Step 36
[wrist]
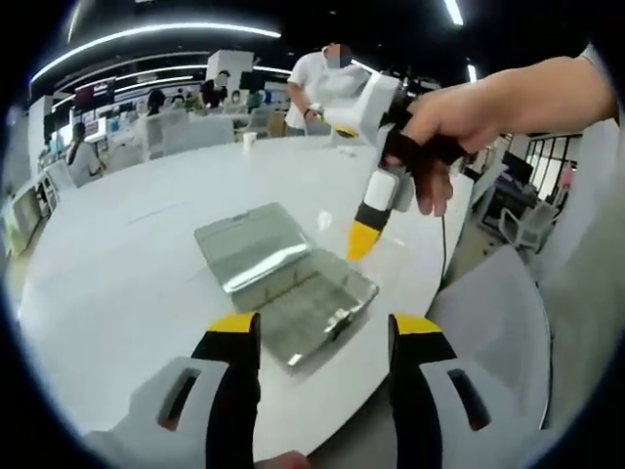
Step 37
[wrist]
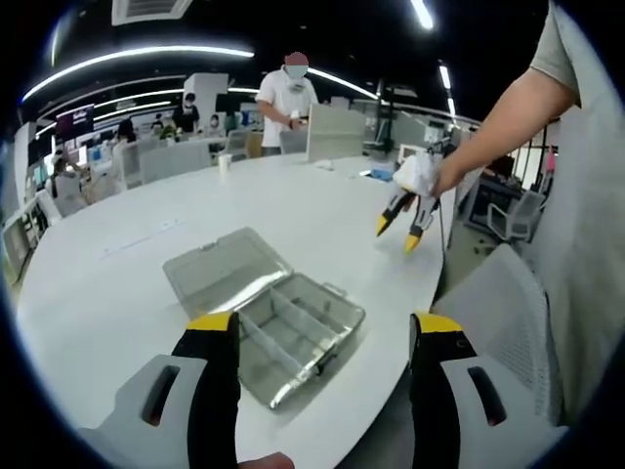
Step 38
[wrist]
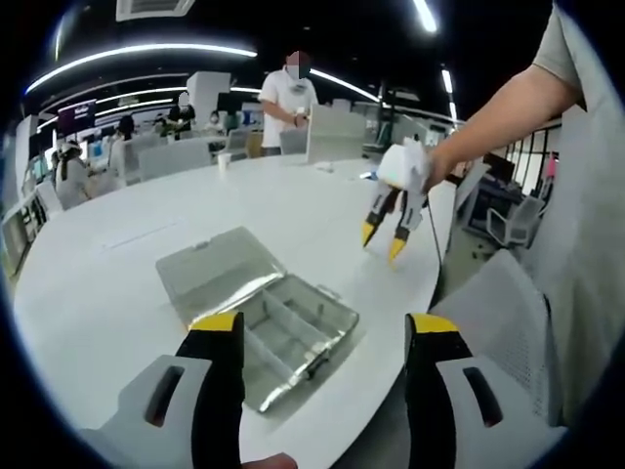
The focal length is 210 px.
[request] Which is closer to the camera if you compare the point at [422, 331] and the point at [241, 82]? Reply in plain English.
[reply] Going with the point at [422, 331].
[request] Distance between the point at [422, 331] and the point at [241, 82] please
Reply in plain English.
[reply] approx 535.3 cm
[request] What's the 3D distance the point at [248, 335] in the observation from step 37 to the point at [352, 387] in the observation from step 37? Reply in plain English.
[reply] Around 14.5 cm, point to point.
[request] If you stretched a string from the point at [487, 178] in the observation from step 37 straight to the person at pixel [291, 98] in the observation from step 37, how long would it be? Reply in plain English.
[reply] Around 276.2 cm.
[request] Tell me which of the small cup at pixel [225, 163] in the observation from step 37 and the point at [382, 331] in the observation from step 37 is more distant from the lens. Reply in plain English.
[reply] The small cup at pixel [225, 163] in the observation from step 37 is deeper.
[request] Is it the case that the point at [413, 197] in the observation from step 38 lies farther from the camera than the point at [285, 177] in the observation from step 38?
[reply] no
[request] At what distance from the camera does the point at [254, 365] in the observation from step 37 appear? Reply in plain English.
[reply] 19.7 cm, roughly.
